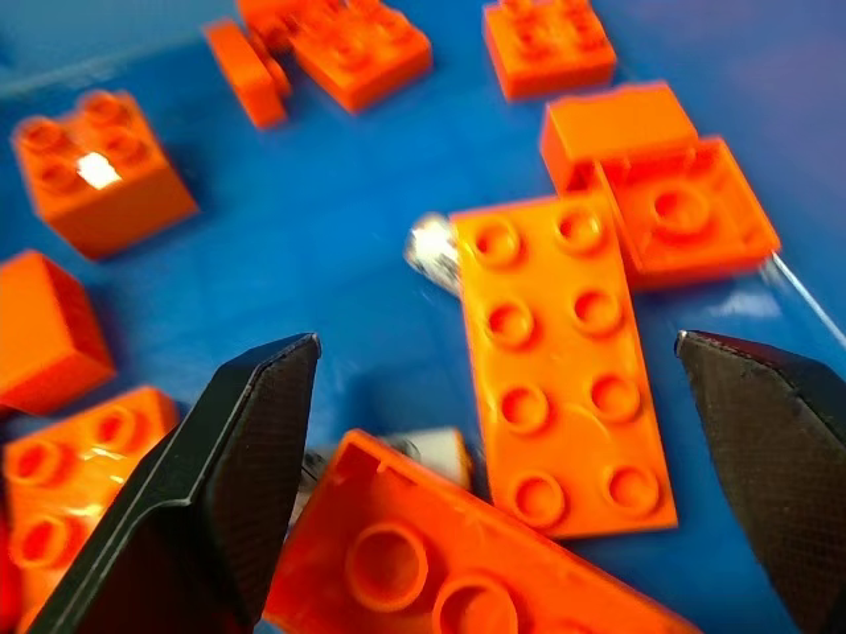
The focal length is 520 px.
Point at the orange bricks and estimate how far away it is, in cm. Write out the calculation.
Location: (563, 357)
Edges: (522, 202), (590, 537)
Apparent span = sqrt((590 - 522)**2 + (537 - 202)**2) = 342 px
True span ~ 6.2 cm
Depth = focal length * true span / apparent span = 520 * 6.2 / 342 = 9.4 cm
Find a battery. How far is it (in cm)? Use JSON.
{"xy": [424, 246], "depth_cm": 11.7}
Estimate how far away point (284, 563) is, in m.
0.086
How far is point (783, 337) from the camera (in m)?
0.109
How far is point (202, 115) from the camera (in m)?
0.155
